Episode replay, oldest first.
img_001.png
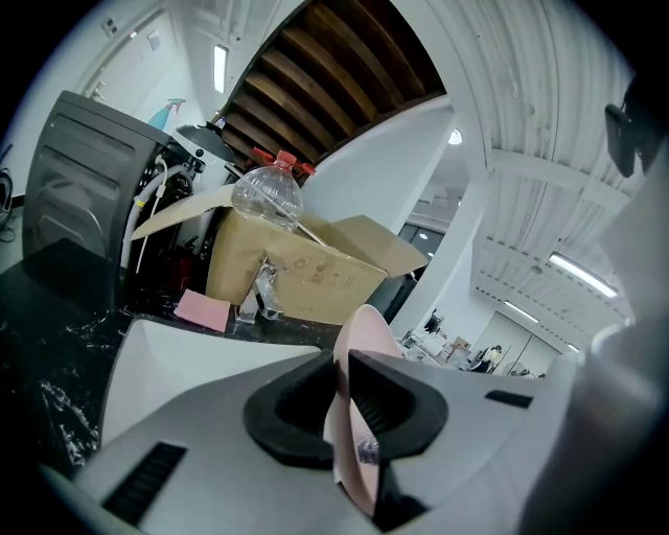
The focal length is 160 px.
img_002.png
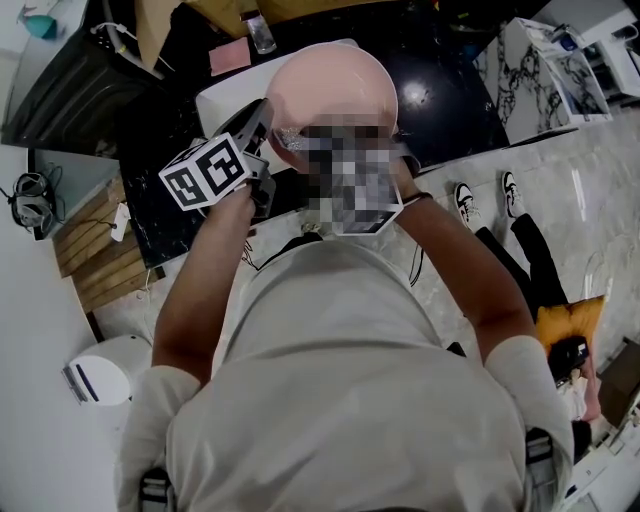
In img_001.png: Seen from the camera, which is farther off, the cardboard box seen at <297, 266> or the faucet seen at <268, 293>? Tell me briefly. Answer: I'd go with the cardboard box.
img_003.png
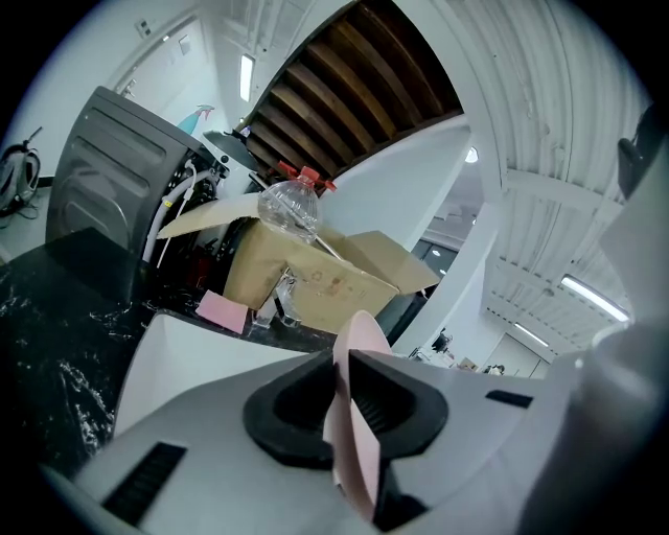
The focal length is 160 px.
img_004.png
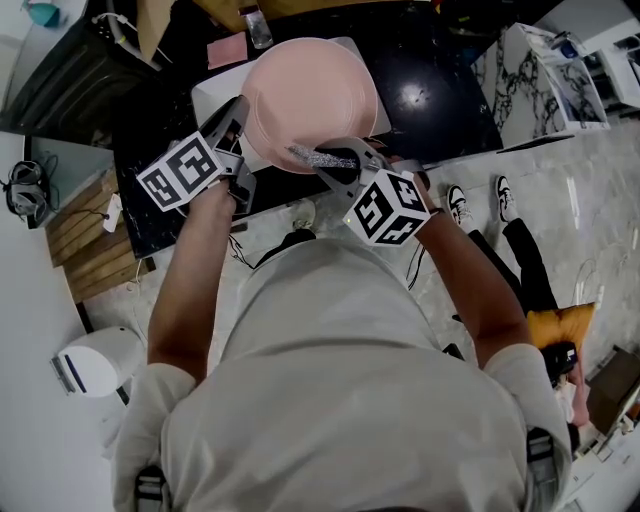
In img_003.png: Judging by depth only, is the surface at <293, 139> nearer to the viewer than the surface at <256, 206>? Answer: no
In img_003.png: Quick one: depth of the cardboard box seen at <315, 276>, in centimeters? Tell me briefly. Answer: 42.7cm or so.
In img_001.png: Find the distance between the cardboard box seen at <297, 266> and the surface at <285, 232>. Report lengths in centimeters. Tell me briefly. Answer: Just about 9.6cm.
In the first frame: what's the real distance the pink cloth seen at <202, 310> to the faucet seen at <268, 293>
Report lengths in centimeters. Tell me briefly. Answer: Looks like 15.3cm.
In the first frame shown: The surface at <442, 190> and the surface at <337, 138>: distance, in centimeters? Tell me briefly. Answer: Estimated: 508.1cm.
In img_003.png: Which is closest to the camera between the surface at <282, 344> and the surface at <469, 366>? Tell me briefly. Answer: Should be the surface at <282, 344>.
